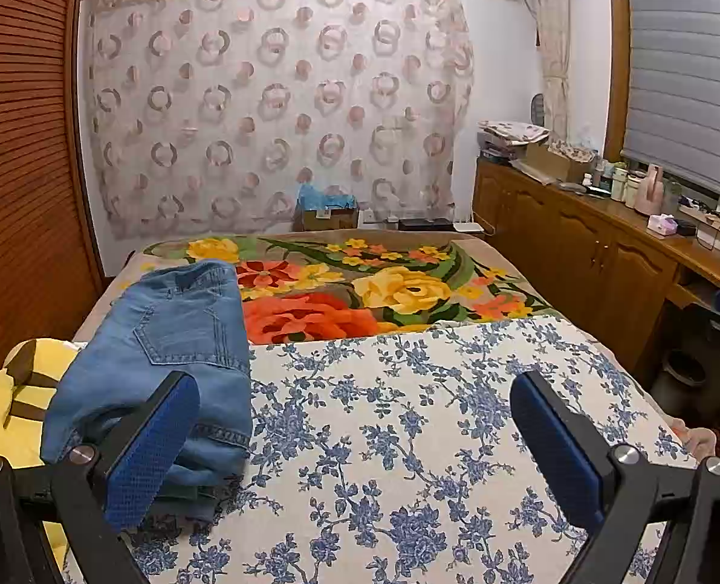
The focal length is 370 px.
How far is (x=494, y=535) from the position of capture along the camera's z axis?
9.78 inches

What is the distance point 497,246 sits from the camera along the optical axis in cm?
209.7

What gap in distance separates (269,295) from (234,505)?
0.80m

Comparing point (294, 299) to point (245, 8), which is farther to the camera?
point (245, 8)

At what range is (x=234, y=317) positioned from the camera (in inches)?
13.10

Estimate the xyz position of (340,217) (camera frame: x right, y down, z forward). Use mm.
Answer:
(-102, -381, 1902)

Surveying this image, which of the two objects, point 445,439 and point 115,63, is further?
point 115,63

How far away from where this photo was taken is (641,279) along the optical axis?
3.764 ft

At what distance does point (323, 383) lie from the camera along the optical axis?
41.2cm

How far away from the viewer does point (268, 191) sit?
77.16 inches

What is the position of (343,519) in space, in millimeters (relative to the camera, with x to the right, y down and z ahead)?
(-13, 189, 271)

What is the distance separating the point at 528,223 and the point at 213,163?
5.551 feet

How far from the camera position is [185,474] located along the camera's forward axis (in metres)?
0.23

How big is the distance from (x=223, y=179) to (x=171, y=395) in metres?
2.00

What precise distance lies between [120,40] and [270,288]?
1656 mm

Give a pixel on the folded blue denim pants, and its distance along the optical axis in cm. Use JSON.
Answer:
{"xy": [162, 354], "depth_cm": 28.2}

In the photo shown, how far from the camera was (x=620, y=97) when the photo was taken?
4.624 feet

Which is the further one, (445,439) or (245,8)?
(245,8)
